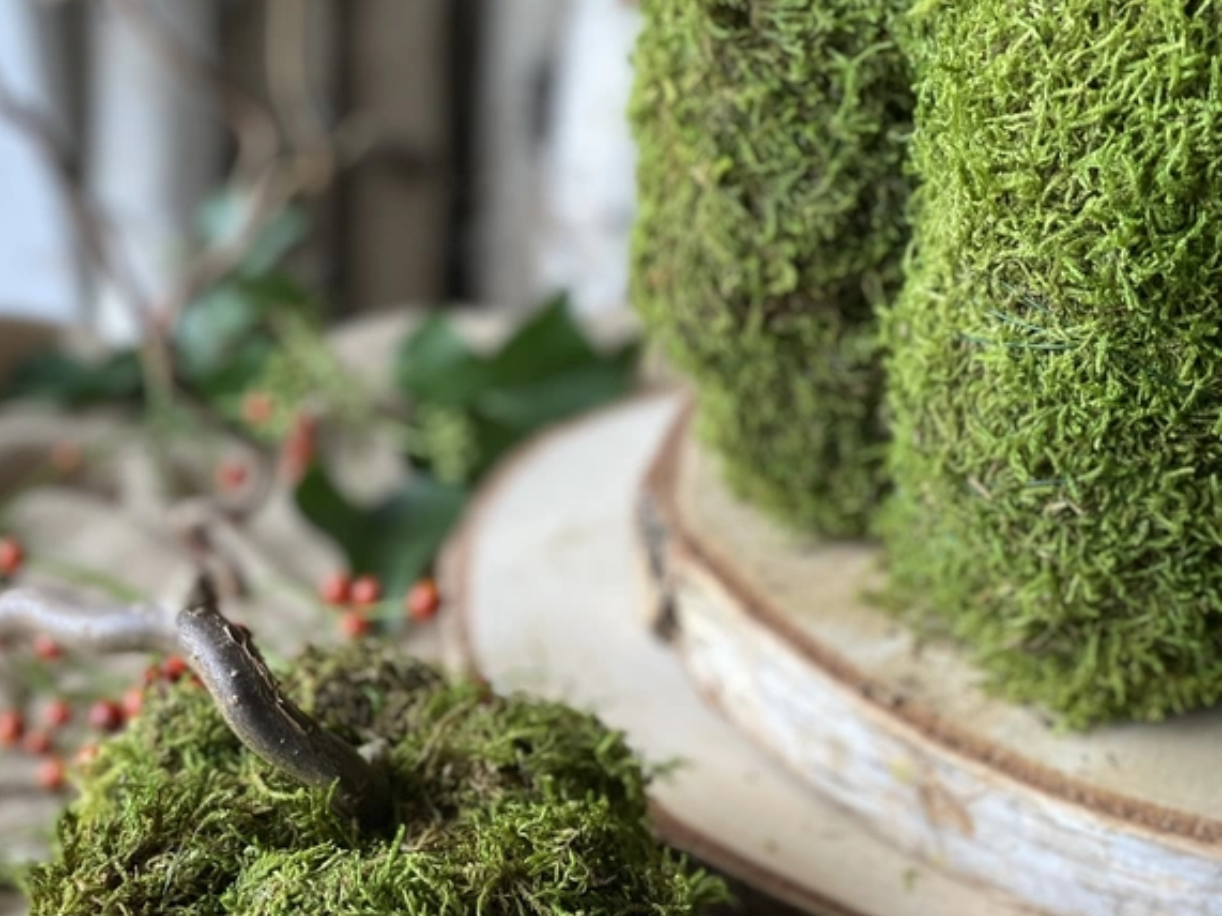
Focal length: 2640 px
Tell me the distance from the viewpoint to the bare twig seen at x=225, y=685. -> approximately 45.2 centimeters
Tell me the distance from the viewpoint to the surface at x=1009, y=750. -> approximately 53.3 centimeters
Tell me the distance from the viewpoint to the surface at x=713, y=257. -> approximately 55.5 centimeters
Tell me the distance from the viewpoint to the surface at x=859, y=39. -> approximately 51.3 centimeters
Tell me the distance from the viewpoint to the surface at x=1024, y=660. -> approximately 53.6 centimeters
